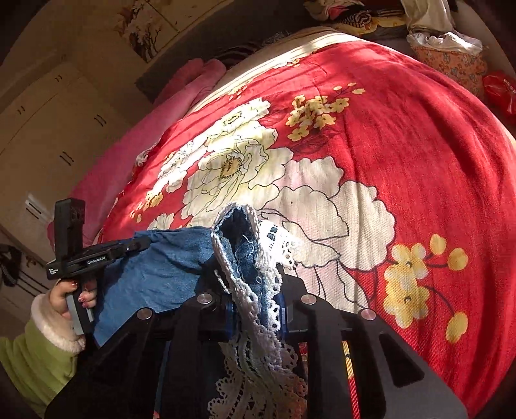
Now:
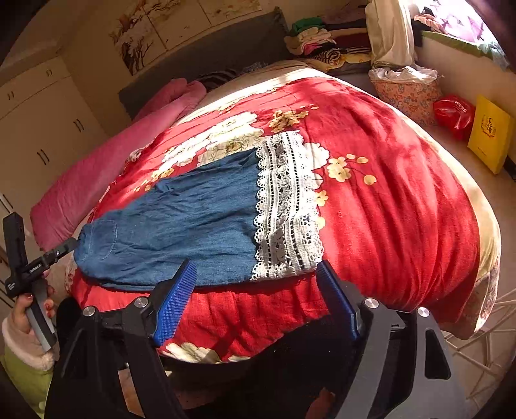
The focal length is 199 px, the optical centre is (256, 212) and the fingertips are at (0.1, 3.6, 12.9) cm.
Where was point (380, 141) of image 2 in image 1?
[489, 198]
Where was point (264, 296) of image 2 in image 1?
out of view
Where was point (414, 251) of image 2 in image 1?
out of view
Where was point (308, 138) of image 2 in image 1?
[353, 168]
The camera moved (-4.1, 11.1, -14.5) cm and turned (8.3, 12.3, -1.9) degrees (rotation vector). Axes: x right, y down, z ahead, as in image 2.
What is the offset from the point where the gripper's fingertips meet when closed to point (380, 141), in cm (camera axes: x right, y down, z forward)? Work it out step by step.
Same point in image 1: (489, 198)
Lens distortion: too large to triangulate
Estimated depth ≈ 23.6 cm
Right of the camera ≈ 18.2 cm
Down from the camera ≈ -10.4 cm
Offset = (right, down, depth) - fingertips = (18.2, -10.4, 23.6) - (0.1, 3.6, 12.9) = (18.1, -14.0, 10.7) cm
Would closing now pinch that exact spot? no
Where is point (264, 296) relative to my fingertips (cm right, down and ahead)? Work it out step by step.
Same point in image 1: out of view, so can't triangulate
Estimated depth ≈ 17.9 cm
Right of the camera ≈ 0.8 cm
Down from the camera ≈ 8.2 cm
Offset = (right, down, depth) - fingertips = (0.8, 8.2, 17.9) - (0.1, 3.6, 12.9) = (0.7, 4.6, 5.0) cm
Would closing now pinch that exact spot? no
